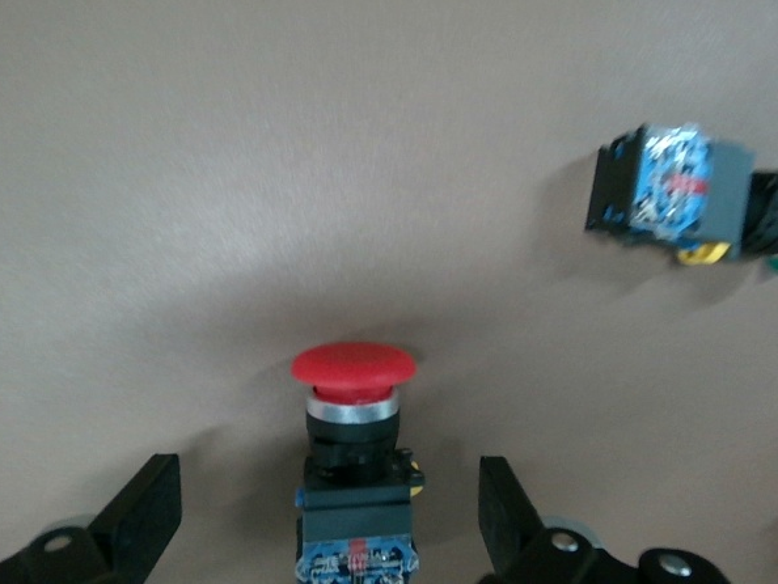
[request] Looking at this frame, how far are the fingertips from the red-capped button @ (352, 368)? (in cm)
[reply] ~3.5 centimeters
